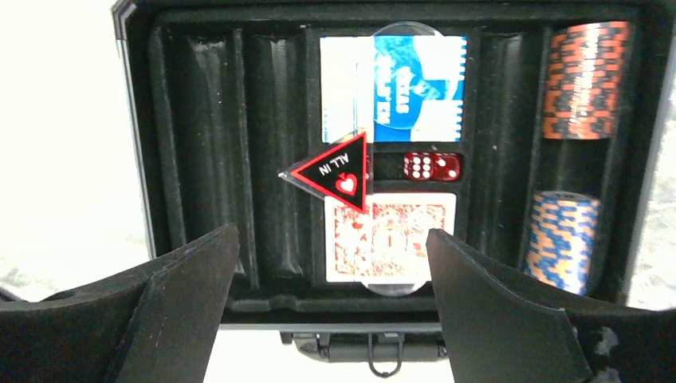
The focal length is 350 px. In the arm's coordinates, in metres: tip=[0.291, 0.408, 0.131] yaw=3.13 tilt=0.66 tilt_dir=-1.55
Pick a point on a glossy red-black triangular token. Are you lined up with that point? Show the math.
Glossy red-black triangular token: at (332, 173)
Where the gripper would land if lowered vertically: (339, 191)
Gap right in the picture ≈ -0.004 m
Gap up in the picture ≈ 0.012 m
Picture right, in the arm's axes = (cos(yaw), sin(yaw)) = (cos(3.13), sin(3.13)) = (-1.000, 0.012)
Picture up, in the arm's axes = (-sin(yaw), cos(yaw)) = (-0.012, -1.000)
Move = gap right × picture right + gap up × picture up = -0.004 × (-1.000, 0.012) + 0.012 × (-0.012, -1.000) = (0.004, -0.012) m
New position = tip + move = (0.291, 0.408) + (0.004, -0.012) = (0.295, 0.396) m
Length of the move = √(0.004² + (-0.012)²) = 0.013 m
Lined up (within 0.02 m)? 0.013 < 0.02, so yes
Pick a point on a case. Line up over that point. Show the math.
Case: at (219, 56)
Where the gripper would land if lowered vertically: (339, 191)
Gap right in the picture ≈ -0.079 m
Gap up in the picture ≈ 0.087 m
Picture right, in the arm's axes = (cos(yaw), sin(yaw)) = (cos(3.13), sin(3.13)) = (-1.000, 0.012)
Picture up, in the arm's axes = (-sin(yaw), cos(yaw)) = (-0.012, -1.000)
Move = gap right × picture right + gap up × picture up = -0.079 × (-1.000, 0.012) + 0.087 × (-0.012, -1.000) = (0.078, -0.088) m
New position = tip + move = (0.291, 0.408) + (0.078, -0.088) = (0.369, 0.320) m
Length of the move = √(0.078² + (-0.088)²) = 0.118 m
Lined up to begin with (within 0.02 m)? 0.118 ≥ 0.02, so no
